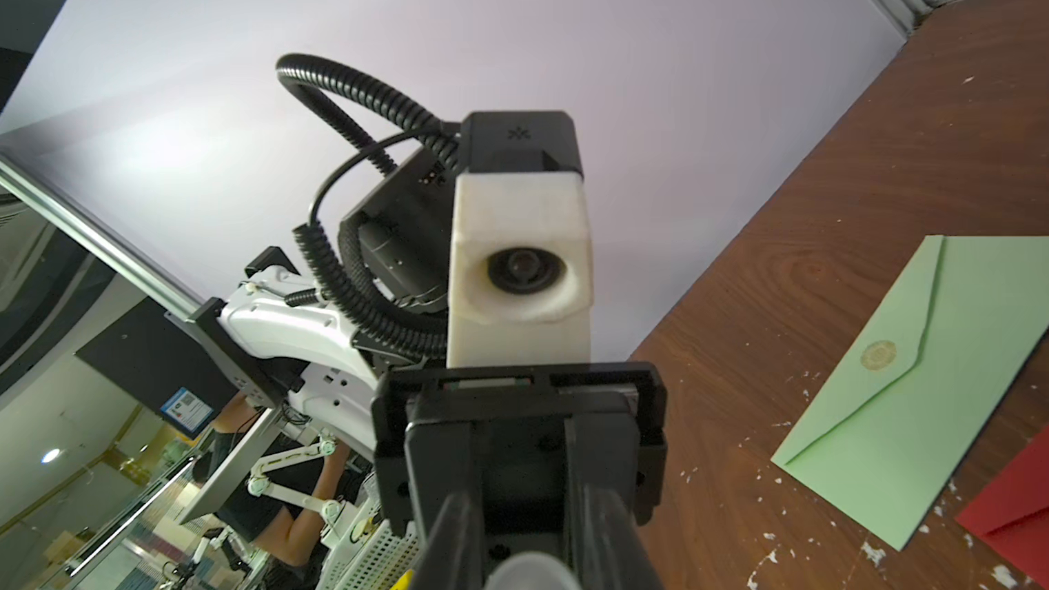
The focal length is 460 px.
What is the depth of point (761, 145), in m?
0.712
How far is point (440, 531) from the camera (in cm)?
7.9
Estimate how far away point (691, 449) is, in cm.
51.4
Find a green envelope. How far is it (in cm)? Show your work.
Location: (951, 373)
Opposite edges: (835, 506), (1021, 236)
Apparent span = √((1021 − 835)² + (506 − 236)²) = 328 px
Real span ≈ 24.7 cm
Depth = focal length × real span ÷ apparent span = 460 × 24.7 ÷ 328 = 34.6 cm
